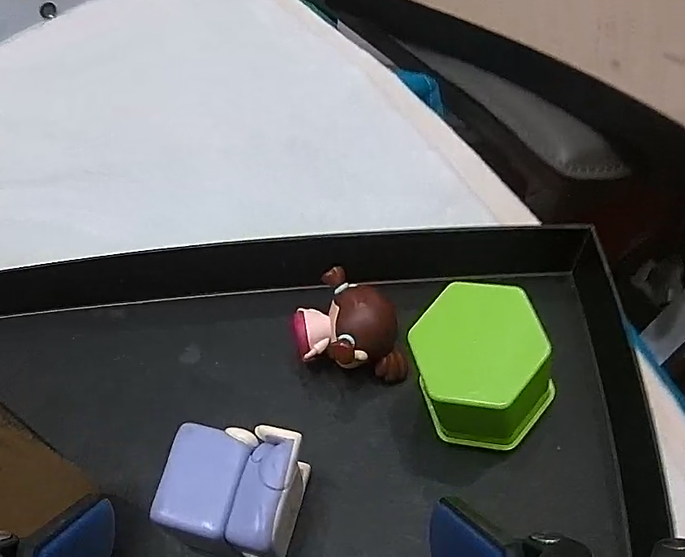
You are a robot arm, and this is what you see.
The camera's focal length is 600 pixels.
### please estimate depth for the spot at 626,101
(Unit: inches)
I'd estimate 14.0 in.

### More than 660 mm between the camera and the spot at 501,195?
No.

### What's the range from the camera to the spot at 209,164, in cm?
Roughly 35.6 cm.

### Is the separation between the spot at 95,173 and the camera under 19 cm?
No.

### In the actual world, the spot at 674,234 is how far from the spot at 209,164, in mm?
It comes to 578 mm.

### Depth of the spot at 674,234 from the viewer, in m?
It's roughly 0.667 m from the lens.

